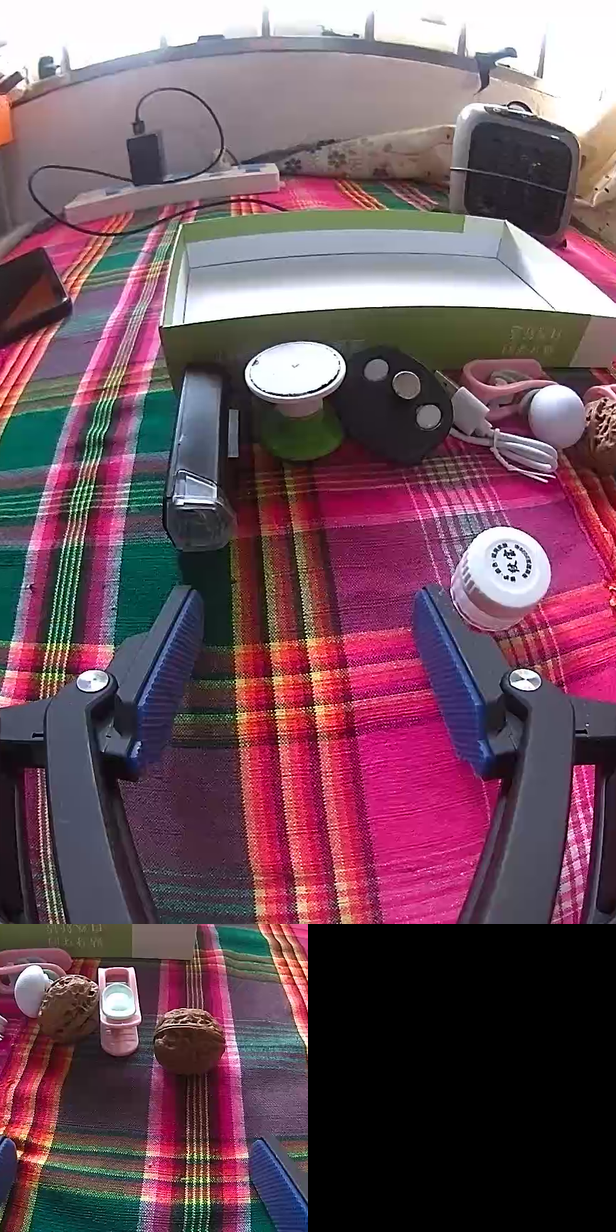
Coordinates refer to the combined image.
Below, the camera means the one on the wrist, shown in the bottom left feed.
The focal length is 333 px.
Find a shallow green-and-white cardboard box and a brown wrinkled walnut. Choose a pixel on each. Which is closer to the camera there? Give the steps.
Shallow green-and-white cardboard box: pixel (79, 935), depth ≈ 18.7 cm
Brown wrinkled walnut: pixel (189, 1041), depth ≈ 13.1 cm
Depths: 13.1 < 18.7
Closer: brown wrinkled walnut
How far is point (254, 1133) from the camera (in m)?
0.124
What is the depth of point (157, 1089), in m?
0.138
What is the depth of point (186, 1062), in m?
0.134
